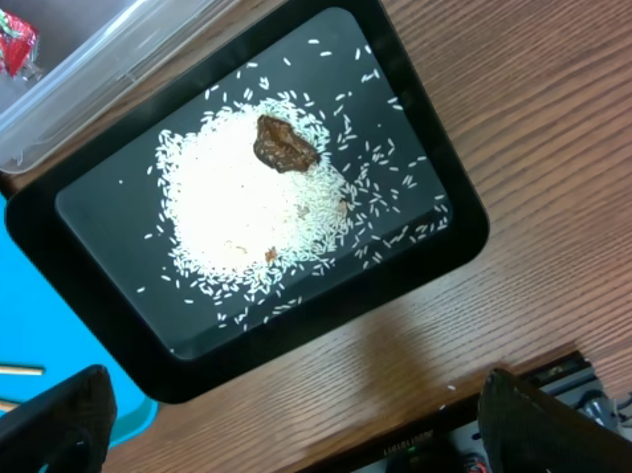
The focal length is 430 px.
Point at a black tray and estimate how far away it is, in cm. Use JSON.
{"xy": [182, 355], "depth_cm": 35.3}
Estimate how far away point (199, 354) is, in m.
0.351
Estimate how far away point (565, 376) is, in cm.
32.5
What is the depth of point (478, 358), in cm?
34.0
